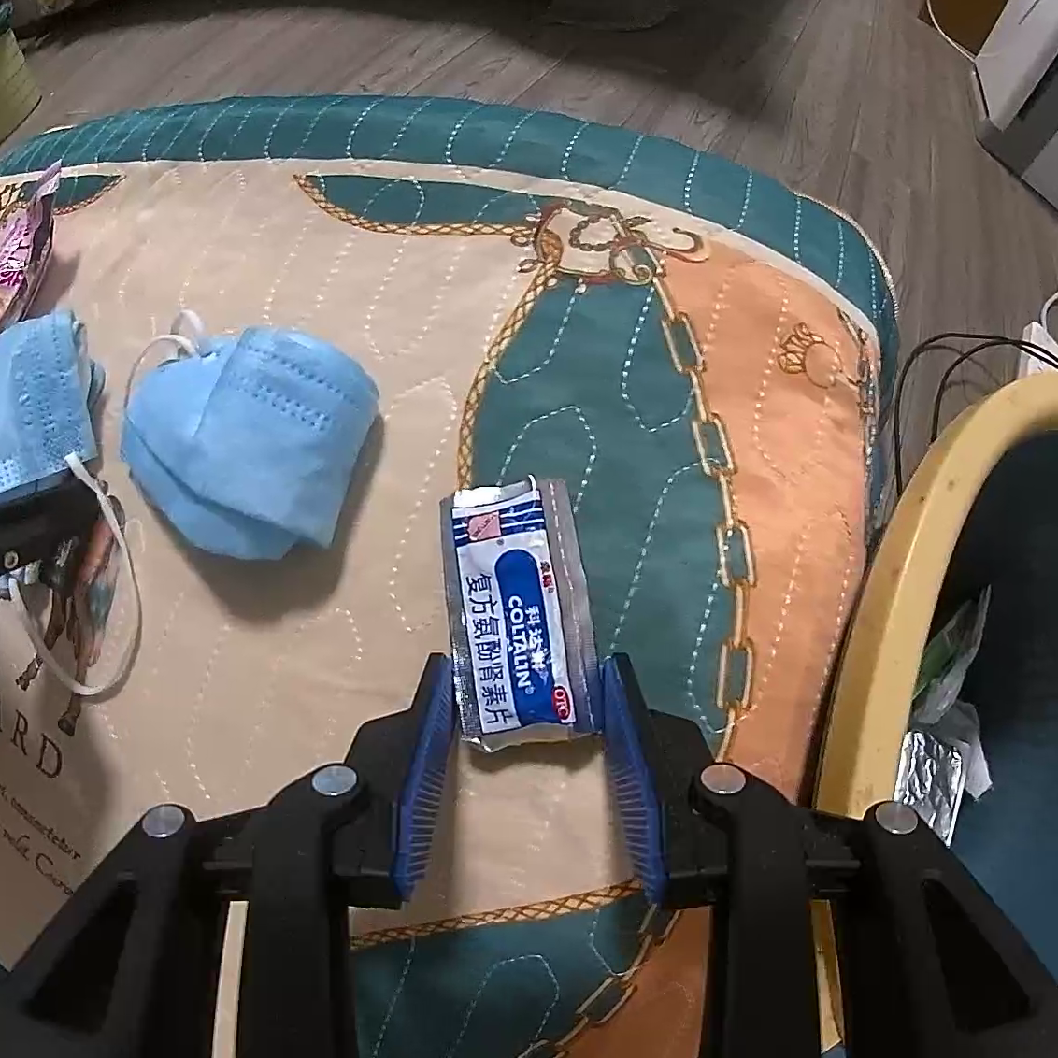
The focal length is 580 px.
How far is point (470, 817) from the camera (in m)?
0.120
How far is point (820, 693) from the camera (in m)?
0.126
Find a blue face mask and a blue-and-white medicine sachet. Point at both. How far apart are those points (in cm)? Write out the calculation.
Blue face mask: at (243, 436), depth: about 11.5 cm
Blue-and-white medicine sachet: at (513, 566), depth: about 12.0 cm
Offset across the image: about 6.7 cm
Depth offset = 12.0 - 11.5 = 0.5 cm
Total distance = sqrt(offset across the image^2 + depth offset^2) = sqrt(6.7^2 + 0.5^2) = 6.7 cm
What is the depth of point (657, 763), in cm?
8.4
